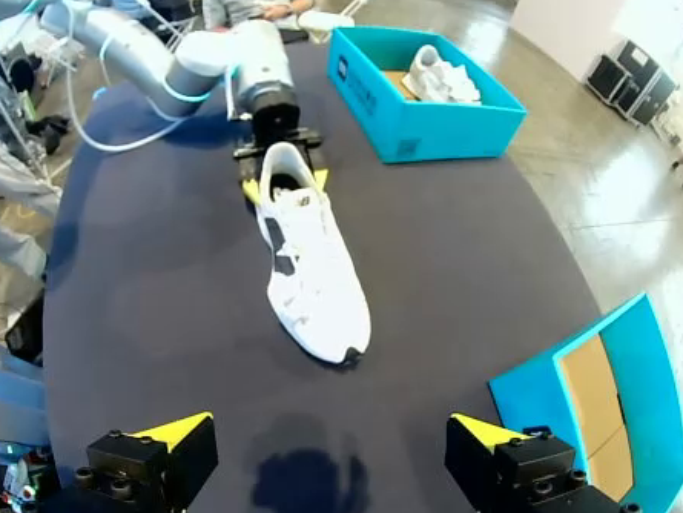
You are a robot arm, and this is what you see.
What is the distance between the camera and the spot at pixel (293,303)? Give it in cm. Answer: 35.2 cm
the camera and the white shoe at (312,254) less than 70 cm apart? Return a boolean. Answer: true
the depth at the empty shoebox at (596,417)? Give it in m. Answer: 0.376 m
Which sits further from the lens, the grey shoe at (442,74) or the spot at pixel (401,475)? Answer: the grey shoe at (442,74)
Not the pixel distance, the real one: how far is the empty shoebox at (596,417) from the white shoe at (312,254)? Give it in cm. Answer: 54.6 cm
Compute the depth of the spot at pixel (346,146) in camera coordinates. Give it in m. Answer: 0.593 m
